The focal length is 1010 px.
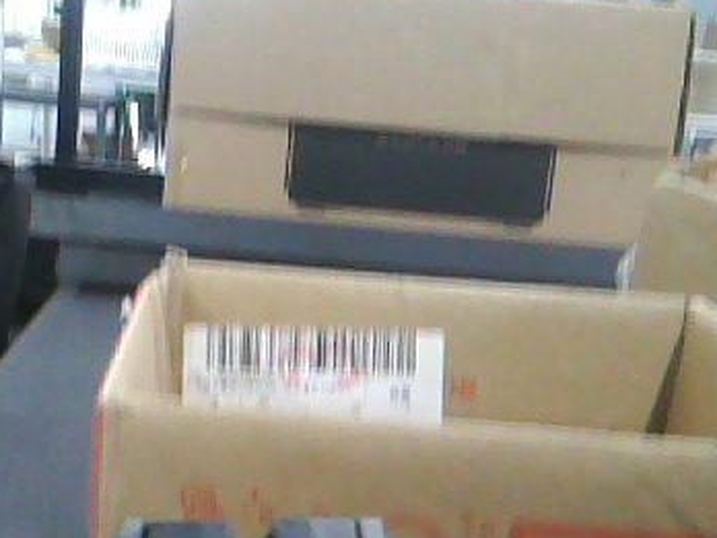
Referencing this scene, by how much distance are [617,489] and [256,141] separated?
2.476 feet

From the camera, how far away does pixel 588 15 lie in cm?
98.8

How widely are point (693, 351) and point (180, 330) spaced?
190 millimetres

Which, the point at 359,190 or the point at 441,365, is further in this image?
the point at 359,190

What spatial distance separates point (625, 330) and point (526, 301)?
1.52 inches

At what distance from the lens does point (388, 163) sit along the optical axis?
985mm

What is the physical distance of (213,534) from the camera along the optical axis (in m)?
0.097

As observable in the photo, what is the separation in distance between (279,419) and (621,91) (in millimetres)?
834

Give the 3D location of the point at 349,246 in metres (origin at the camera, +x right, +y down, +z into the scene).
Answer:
(-0.009, -0.022, 0.982)

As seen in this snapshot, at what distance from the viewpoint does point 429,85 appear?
97.5 cm

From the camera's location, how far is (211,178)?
0.962 meters

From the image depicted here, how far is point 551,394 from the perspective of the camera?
40.1cm

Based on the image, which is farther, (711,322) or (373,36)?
(373,36)

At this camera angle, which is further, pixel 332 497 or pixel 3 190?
pixel 3 190

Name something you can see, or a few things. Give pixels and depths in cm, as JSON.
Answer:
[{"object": "closed carton", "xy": [421, 95], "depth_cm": 97.5}, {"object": "barcode label", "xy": [312, 374], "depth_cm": 38.6}]

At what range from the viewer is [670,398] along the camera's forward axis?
0.404m

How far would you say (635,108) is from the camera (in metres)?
1.007

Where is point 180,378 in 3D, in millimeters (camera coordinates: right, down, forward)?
(-68, 42, 386)
